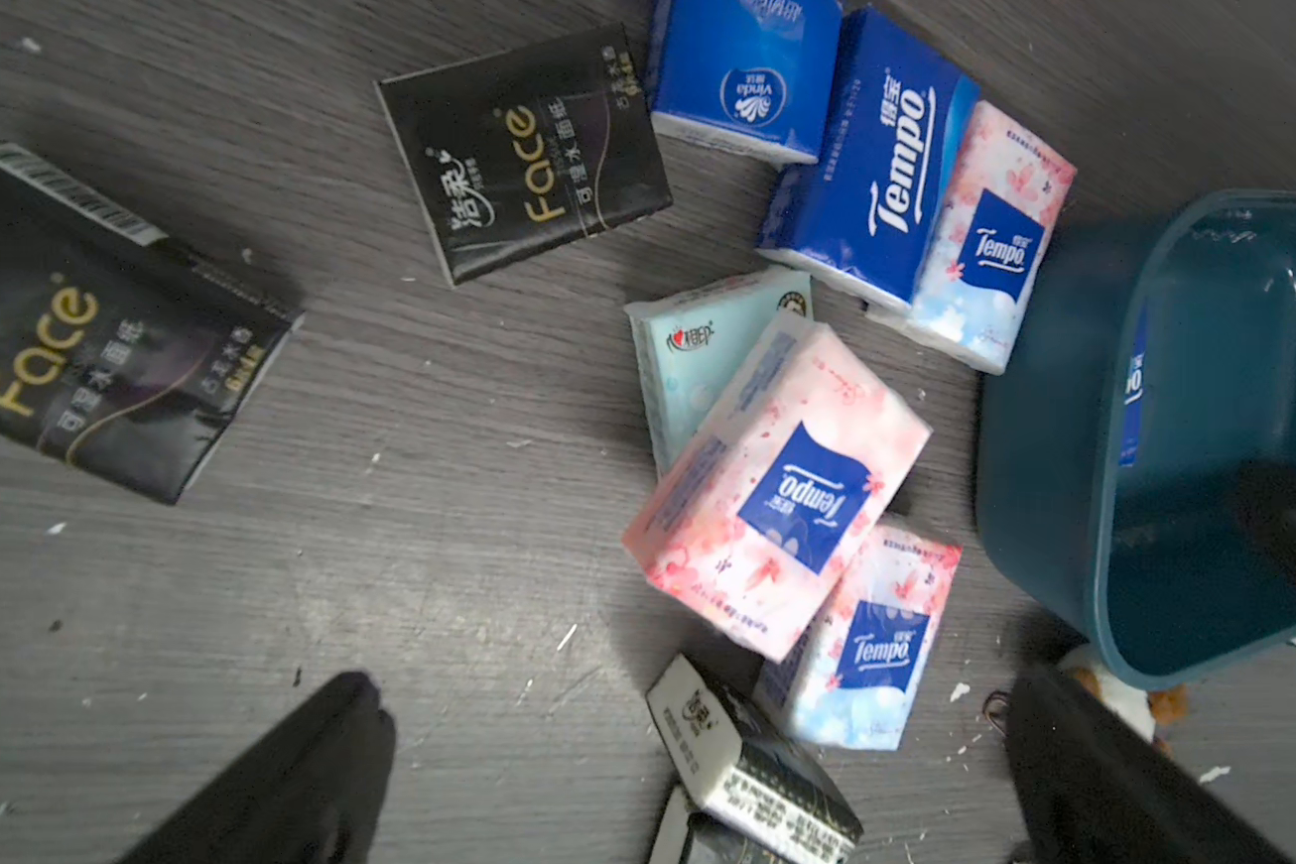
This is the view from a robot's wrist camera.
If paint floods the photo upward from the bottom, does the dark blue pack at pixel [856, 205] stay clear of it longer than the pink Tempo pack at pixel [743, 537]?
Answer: yes
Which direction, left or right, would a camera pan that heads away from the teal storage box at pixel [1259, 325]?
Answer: left
